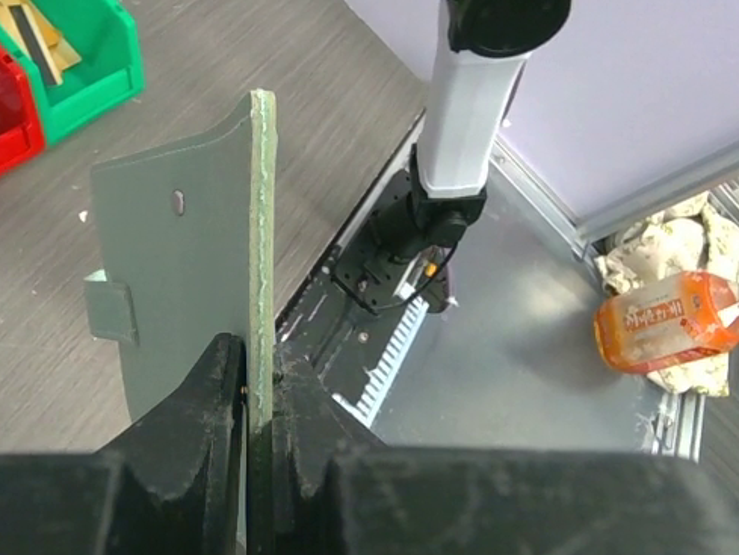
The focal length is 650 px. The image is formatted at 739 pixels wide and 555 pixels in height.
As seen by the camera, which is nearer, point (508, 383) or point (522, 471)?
point (522, 471)

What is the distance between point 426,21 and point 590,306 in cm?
44.4

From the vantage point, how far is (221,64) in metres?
0.693

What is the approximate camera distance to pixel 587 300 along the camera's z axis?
3.140 ft

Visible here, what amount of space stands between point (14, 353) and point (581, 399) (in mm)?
671

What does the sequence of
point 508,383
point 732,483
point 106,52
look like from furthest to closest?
point 732,483 > point 508,383 > point 106,52

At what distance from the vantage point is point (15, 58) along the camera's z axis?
45.3 centimetres

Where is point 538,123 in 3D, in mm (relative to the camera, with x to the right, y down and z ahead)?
(224, -210, 931)

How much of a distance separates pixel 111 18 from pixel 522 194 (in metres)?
0.614

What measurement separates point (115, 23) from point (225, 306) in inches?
19.67

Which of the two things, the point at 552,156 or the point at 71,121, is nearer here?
the point at 71,121

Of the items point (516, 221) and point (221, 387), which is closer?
point (221, 387)

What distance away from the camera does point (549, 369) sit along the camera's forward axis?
84.6 centimetres

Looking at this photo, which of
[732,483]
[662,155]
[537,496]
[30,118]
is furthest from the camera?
[732,483]

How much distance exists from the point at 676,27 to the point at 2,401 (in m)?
0.796

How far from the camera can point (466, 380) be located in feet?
2.447

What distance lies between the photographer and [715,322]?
32.46 inches

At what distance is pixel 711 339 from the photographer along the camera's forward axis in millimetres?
829

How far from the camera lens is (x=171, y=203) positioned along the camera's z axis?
0.475 feet

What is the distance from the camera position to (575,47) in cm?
84.7

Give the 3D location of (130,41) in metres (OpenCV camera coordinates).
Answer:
(-0.208, -0.207, 0.542)

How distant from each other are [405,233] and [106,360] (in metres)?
0.331

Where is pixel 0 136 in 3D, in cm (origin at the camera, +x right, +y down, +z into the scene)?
(-28.0, -10.7, 45.7)
